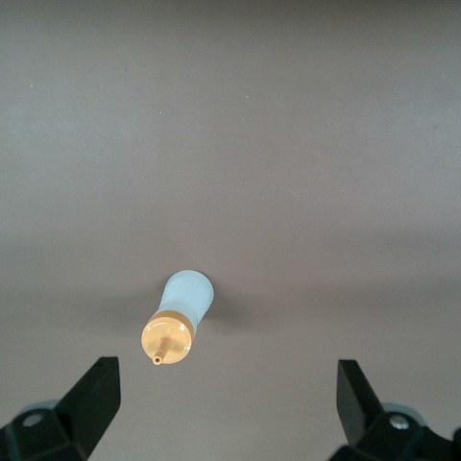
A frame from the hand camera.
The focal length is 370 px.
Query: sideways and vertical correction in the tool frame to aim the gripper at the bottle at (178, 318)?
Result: left 2.7 in, then down 2.2 in
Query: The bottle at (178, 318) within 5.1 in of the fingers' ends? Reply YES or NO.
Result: NO
